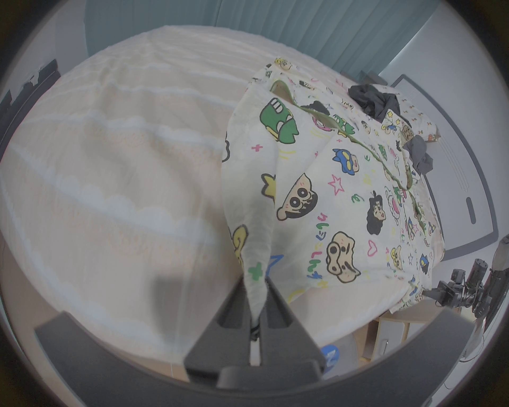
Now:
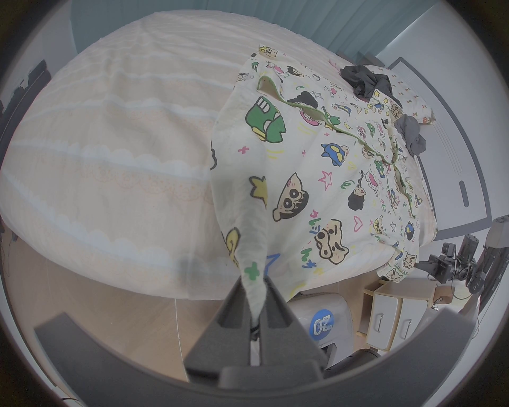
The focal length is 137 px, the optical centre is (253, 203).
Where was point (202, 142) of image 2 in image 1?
[192, 180]
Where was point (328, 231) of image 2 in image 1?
moved
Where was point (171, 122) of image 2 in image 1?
[154, 150]
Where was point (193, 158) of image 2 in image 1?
[178, 205]
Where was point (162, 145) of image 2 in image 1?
[139, 183]
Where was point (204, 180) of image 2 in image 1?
[192, 238]
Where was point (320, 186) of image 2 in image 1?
moved
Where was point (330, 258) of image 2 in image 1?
moved
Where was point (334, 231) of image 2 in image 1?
moved
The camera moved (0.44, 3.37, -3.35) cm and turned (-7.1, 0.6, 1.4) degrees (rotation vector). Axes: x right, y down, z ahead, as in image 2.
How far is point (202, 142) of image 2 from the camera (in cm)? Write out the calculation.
In image 1: (192, 180)
Lens distortion: too large to triangulate
Depth by eye ≈ 12.4 cm
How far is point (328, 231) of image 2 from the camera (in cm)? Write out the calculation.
In image 1: it moved, so can't triangulate
Depth by eye ≈ 13.6 cm
